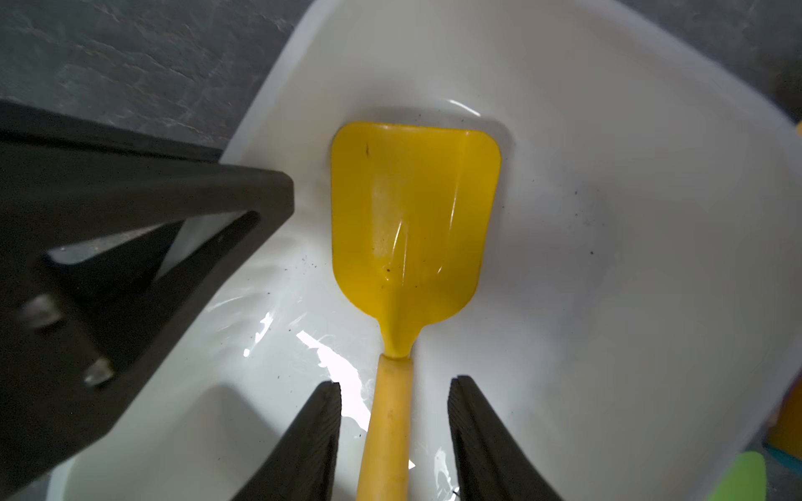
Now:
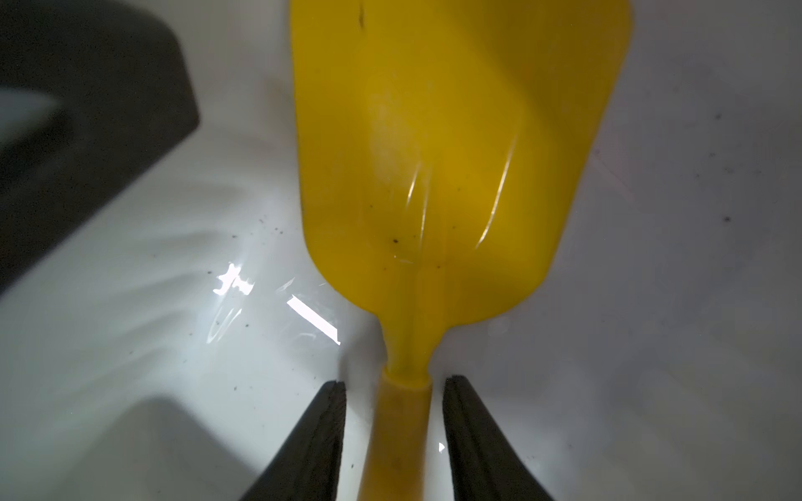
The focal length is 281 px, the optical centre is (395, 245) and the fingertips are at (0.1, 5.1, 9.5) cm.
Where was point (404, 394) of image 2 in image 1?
[394, 366]
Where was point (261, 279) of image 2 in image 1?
[300, 297]
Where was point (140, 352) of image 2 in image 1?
[218, 348]
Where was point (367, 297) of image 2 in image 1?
[370, 305]
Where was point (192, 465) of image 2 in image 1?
[242, 435]
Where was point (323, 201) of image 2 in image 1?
[345, 245]
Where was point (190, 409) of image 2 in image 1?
[245, 394]
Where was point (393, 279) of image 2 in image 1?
[385, 296]
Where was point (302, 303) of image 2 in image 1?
[326, 315]
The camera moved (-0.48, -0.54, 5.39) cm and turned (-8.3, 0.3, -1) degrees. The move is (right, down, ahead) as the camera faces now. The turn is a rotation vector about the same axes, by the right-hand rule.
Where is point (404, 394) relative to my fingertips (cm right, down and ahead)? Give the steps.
Match in image 1: (394, 366)
Lens distortion: small
Corrected for the turn = (394, 366) rotated by (8.3, -0.3, 1) degrees = (391, 320)
Shift in y = 320 − 394 = -74 px
Pixels from centre = 320 − 245 = 75 px
Depth = (focal length × move down − pixels from centre × move ahead) / shift = (281 × (-0.54) − 75 × 5.39) / (-74) = (-151.74 − 404.25) / (-74) = -555.99 / (-74) = 7.5 cm
Right of the camera ≈ 0.2 cm
Down from the camera ≈ 3.7 cm
From the fingertips = (right, down, depth) − fingertips = (0.2, 3.7, 7.5) − (0.1, 5.1, 9.5) = (0.1, -1.4, -2.0) cm
Would closing now pinch that exact spot? no
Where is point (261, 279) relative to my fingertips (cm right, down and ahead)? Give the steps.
Match in image 1: (300, 297)
Lens distortion: small
Corrected for the turn = (300, 297) rotated by (8.3, -0.3, 1) degrees = (299, 254)
Shift in x = 299 − 261 = 38 px
Pixels from centre = 299 − 395 = -96 px
Depth = (focal length × move right − pixels from centre × move ahead) / shift = (281 × (-0.48) − (-96) × 5.39) / 38 = (-134.88 − (-517.44)) / 38 = 382.56 / 38 = 10.1 cm
Right of the camera = (x − centre x) × depth / focal length = (261 − 395) × 10.1 / 281 = -4.8 cm
Down from the camera = (y − centre y) × depth / focal length = (279 − 245) × 10.1 / 281 = 1.2 cm
From the fingertips = (right, down, depth) − fingertips = (-4.8, 1.2, 10.1) − (0.1, 5.1, 9.5) = (-4.9, -3.9, 0.6) cm
Would closing now pinch that exact spot? no
